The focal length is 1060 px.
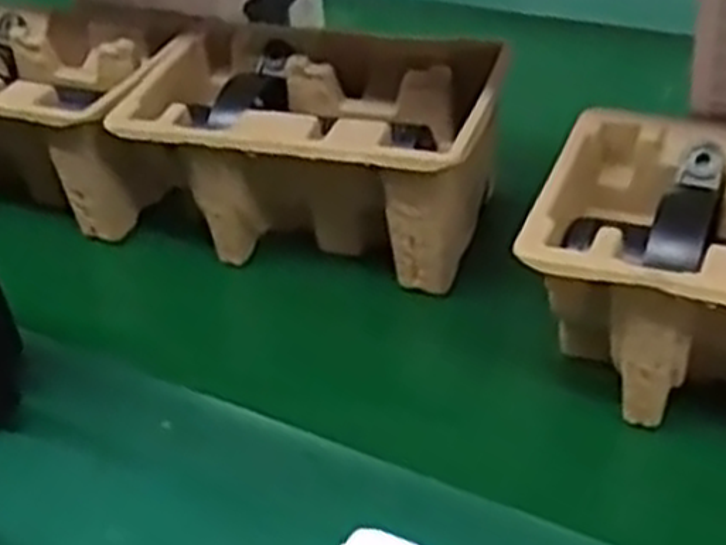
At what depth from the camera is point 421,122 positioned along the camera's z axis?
0.665 m

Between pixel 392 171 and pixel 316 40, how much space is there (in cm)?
14.5

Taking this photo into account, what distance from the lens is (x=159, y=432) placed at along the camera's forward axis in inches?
22.25

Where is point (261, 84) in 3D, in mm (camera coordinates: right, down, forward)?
(-66, -122, 683)

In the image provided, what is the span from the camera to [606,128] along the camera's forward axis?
1.930ft

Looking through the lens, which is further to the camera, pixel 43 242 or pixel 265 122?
pixel 43 242

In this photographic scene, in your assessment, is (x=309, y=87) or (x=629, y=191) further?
(x=309, y=87)

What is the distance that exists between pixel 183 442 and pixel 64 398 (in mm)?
87

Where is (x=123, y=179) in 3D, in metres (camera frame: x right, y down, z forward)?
(-0.159, -0.062, 0.700)

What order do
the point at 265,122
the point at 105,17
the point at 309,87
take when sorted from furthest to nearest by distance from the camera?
the point at 105,17, the point at 309,87, the point at 265,122

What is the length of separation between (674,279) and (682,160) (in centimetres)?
10.9

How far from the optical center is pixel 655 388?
53.5 cm

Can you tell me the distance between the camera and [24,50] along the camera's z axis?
0.758m

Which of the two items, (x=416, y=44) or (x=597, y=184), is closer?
(x=597, y=184)

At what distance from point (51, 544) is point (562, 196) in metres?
0.311

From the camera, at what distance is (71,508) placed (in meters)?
0.538

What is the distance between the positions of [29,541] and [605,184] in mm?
362

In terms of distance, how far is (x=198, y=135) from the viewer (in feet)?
2.054

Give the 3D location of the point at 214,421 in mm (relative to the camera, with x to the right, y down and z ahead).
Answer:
(-79, 79, 559)

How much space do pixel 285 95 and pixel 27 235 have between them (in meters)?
0.198

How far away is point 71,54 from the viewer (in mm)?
779

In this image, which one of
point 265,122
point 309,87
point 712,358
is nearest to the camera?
point 712,358

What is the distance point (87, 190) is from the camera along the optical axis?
703 millimetres
